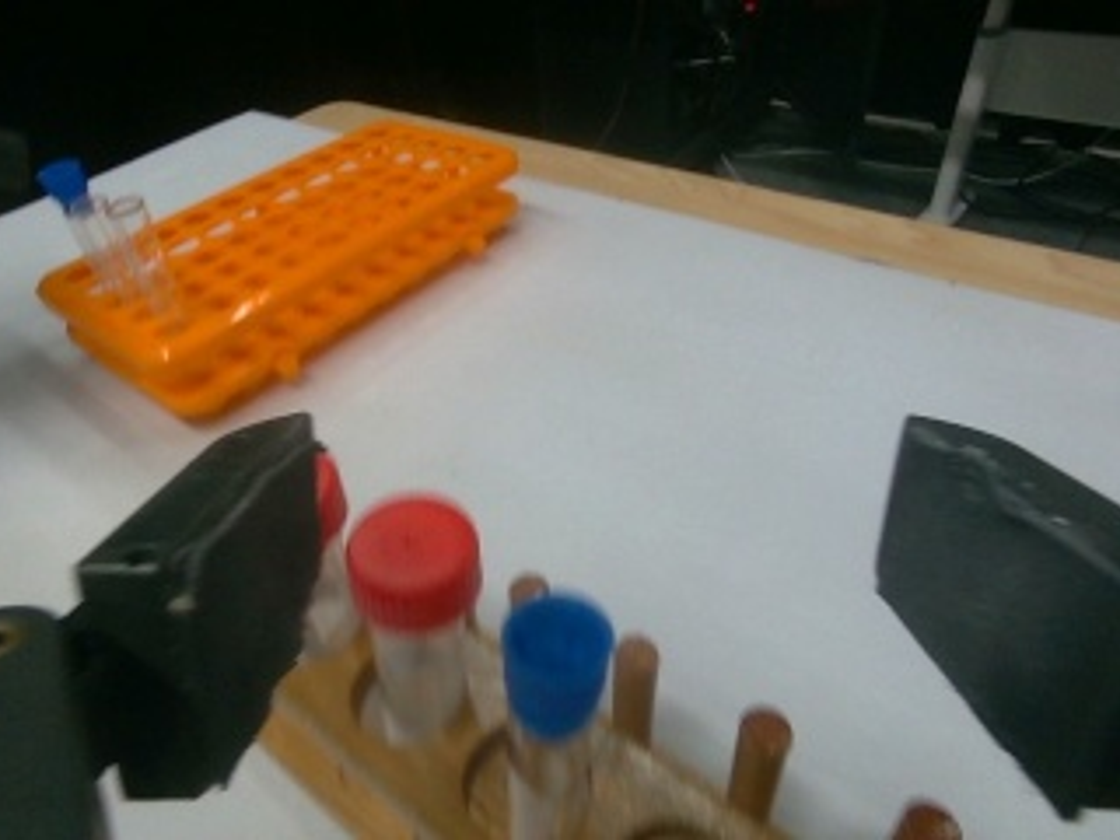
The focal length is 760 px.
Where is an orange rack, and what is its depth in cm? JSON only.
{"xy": [306, 246], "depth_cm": 37.7}
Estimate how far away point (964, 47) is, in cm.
180.2
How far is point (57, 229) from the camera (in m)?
0.54
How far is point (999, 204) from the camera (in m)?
1.68
